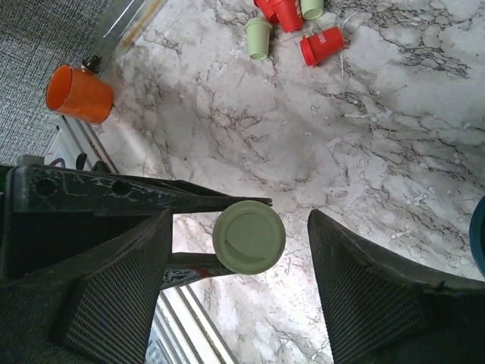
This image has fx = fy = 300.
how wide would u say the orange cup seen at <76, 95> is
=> 11.7 centimeters
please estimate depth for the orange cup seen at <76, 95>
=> 50.8 centimeters
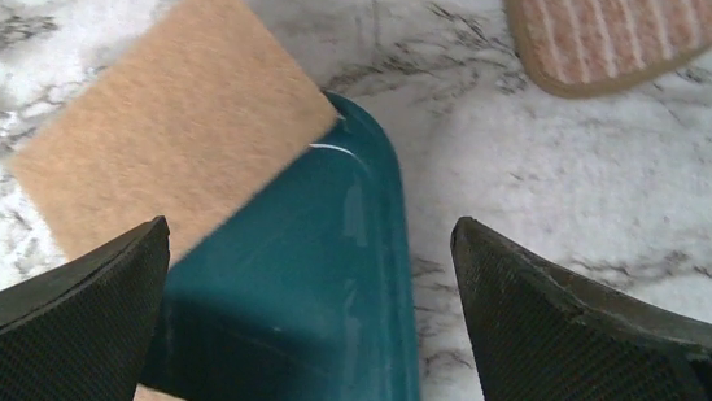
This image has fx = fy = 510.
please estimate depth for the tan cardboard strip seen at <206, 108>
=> 24.4 centimeters
